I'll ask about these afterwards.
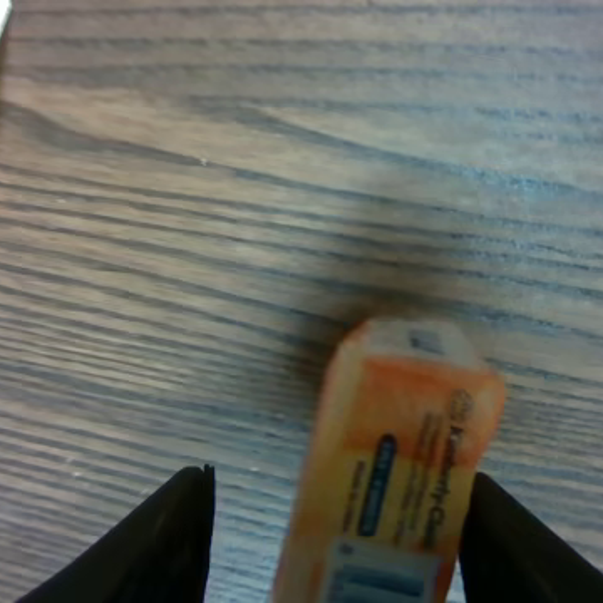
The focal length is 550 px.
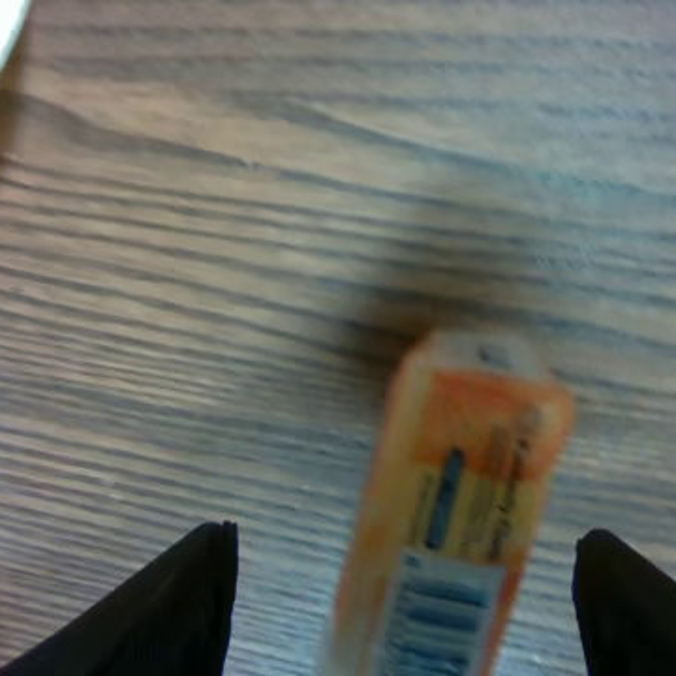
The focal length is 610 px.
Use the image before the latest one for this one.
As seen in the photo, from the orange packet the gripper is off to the left.
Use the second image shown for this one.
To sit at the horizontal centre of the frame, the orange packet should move left.
